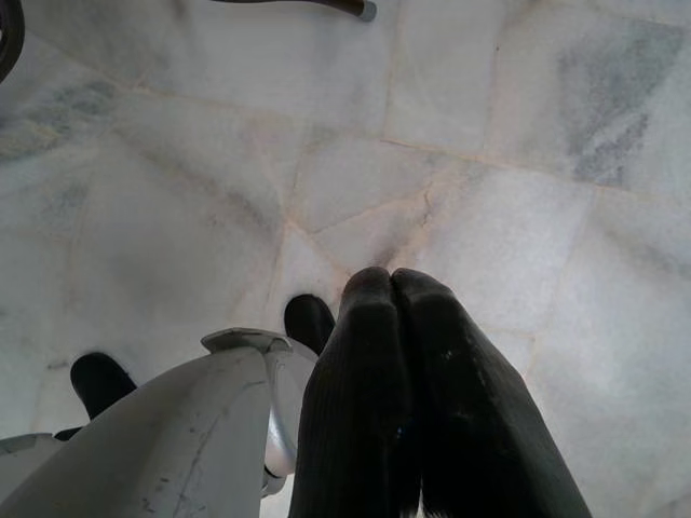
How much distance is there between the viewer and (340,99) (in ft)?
2.136

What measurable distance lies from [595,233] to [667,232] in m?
0.105

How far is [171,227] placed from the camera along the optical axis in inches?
25.74

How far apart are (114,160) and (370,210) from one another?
403 mm

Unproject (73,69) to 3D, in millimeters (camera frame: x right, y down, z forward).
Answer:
(-430, -290, 678)

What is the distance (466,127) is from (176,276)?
1.594 feet

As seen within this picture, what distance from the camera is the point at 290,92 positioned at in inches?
25.83

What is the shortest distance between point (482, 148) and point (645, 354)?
38.4cm

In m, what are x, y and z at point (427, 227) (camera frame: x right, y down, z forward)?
(0.117, -0.039, 0.637)

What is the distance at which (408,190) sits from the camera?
2.099 ft

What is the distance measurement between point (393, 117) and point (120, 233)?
1.473ft

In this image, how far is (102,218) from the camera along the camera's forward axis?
0.660 m

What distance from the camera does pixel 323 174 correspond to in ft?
2.120

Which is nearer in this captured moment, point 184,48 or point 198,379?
point 198,379

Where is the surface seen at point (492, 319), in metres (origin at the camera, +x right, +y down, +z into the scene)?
(0.213, 0.097, 0.634)

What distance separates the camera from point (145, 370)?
64.4 cm

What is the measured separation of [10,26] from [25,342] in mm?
438

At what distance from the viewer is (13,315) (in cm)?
65.6

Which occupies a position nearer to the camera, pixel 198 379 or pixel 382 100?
pixel 198 379

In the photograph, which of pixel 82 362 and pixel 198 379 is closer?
pixel 198 379

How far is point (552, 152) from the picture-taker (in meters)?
0.637
